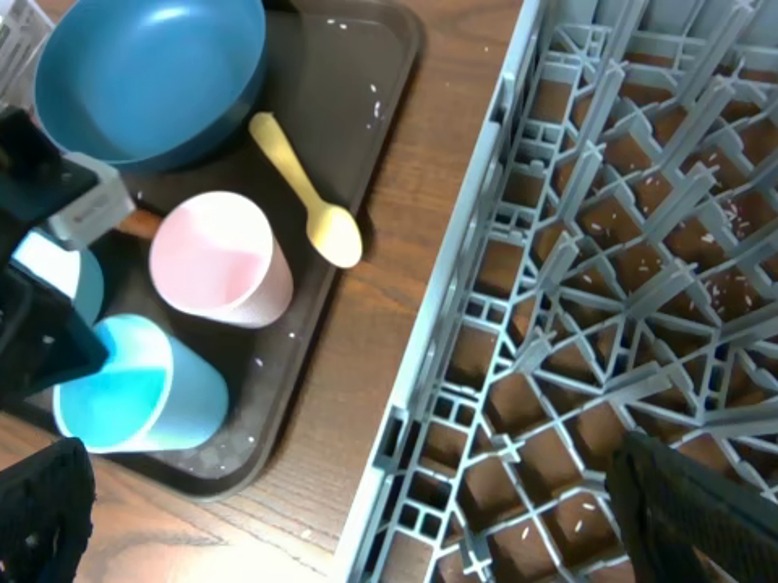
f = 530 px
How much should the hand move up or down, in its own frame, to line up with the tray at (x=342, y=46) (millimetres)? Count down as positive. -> -74
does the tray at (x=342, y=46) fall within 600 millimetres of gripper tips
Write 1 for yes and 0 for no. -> 1
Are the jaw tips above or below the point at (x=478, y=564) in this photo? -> above
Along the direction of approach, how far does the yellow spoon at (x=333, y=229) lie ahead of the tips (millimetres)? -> 279
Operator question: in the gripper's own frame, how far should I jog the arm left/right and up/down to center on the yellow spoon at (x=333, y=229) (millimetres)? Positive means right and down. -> (-7, 43)
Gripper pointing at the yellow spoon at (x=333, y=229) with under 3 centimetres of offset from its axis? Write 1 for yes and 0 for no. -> 0
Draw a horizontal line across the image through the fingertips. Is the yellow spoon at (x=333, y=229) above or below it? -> above
